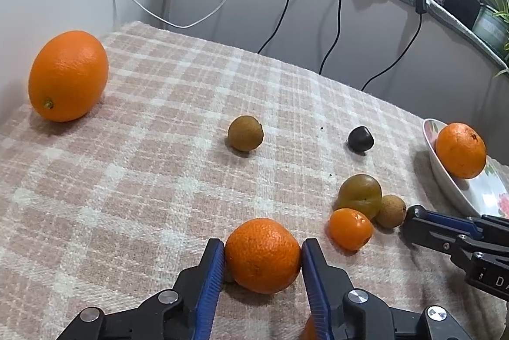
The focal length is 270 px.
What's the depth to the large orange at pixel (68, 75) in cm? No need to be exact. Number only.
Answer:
13
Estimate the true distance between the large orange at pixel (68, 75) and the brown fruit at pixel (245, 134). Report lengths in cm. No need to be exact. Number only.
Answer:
13
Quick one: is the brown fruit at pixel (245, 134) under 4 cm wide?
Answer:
Yes.
